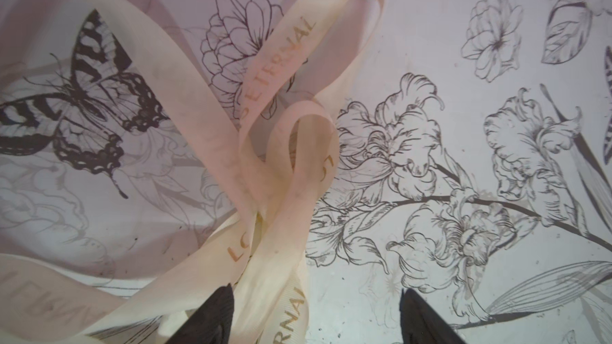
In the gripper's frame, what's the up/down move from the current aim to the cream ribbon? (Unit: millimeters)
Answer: 10 mm down
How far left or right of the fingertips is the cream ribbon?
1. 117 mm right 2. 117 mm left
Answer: 2.
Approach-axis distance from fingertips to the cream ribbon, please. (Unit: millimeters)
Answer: 6 mm
